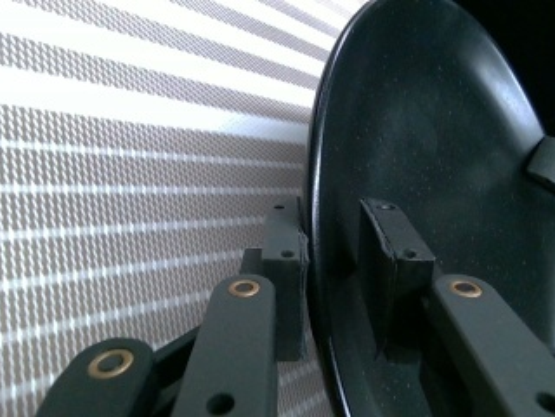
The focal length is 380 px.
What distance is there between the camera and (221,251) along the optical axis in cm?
14.3

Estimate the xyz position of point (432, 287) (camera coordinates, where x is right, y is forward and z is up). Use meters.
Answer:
(0.029, 0.068, -0.015)

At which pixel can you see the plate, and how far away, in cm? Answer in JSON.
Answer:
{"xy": [441, 174], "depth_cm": 17.2}

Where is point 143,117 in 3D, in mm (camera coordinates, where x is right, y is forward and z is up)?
(-47, 136, 32)

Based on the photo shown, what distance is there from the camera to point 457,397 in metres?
0.062

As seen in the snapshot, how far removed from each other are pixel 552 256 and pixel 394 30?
147 mm

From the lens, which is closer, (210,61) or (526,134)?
(210,61)

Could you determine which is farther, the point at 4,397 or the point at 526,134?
the point at 526,134

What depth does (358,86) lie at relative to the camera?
0.132 metres

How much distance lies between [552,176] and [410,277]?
0.172 metres

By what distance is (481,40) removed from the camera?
7.43 inches

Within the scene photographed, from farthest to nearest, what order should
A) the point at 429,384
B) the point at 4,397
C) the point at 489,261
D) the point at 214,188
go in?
the point at 489,261 > the point at 214,188 > the point at 4,397 > the point at 429,384

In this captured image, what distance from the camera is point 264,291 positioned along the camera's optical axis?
6.8 cm

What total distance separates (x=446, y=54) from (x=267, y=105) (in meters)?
0.090

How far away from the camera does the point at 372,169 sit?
0.446 ft

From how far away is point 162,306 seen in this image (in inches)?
4.83

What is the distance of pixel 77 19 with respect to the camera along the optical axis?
0.421 ft

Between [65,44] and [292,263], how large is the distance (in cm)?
10.7
